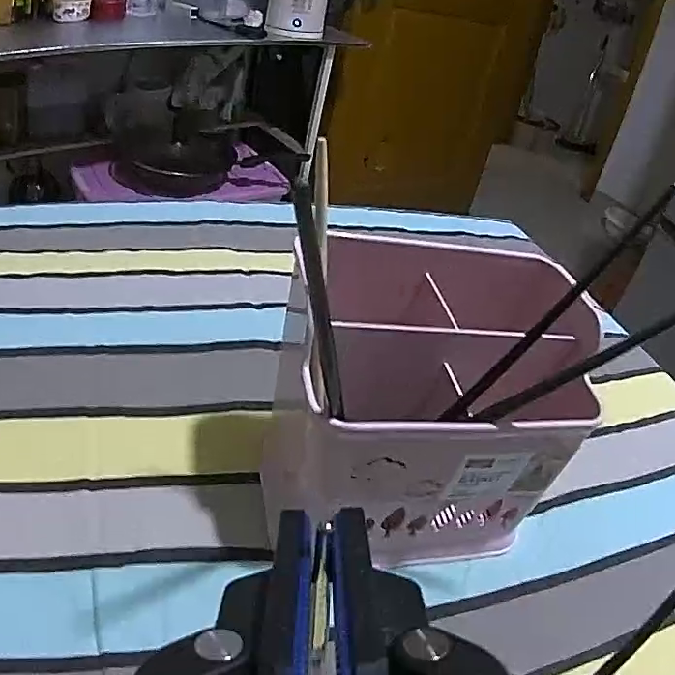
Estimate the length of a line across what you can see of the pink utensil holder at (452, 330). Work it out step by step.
True size ~ 16.7 cm
Opposite edges: (415, 561), (455, 244)
Apparent size = sqrt((455 - 415)**2 + (561 - 244)**2) = 320 px
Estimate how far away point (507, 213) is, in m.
2.49
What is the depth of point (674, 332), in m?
1.16
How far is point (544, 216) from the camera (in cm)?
256.1
